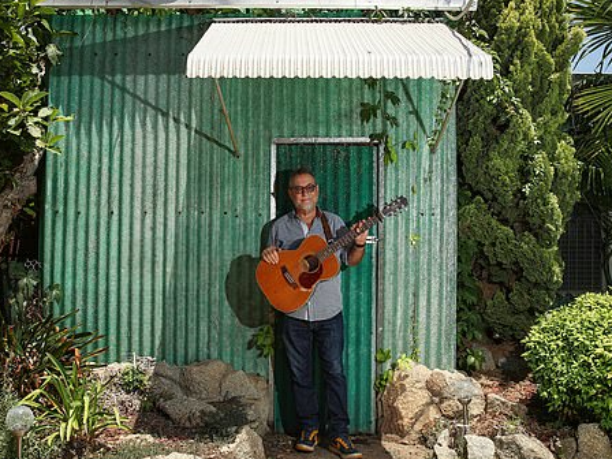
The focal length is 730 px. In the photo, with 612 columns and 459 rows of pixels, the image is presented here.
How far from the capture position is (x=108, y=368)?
19.9 feet

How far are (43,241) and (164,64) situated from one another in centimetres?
190

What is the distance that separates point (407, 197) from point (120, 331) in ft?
9.15

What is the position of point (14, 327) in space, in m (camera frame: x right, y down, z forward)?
(-2.37, 0.79, 5.82)

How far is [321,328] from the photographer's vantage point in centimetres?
598

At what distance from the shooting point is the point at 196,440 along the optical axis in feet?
17.5

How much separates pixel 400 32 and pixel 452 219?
1.72 m

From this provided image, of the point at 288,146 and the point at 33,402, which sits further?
the point at 288,146

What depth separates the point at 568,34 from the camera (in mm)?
7422

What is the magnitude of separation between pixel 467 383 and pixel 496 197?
201 centimetres

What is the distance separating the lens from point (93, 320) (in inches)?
250

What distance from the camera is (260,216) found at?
639cm

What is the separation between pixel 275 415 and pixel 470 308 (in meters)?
2.21

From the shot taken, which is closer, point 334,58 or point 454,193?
point 334,58

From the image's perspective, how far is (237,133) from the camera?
640 cm

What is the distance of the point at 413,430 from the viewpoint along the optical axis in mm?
6211

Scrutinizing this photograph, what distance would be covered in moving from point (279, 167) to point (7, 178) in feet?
7.57

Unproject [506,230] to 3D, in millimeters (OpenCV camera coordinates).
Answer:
(1915, 6, 7095)

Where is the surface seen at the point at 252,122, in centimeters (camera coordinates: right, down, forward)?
(-48, -95, 642)

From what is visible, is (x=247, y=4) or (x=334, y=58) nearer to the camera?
(x=334, y=58)

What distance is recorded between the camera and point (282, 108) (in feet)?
21.1
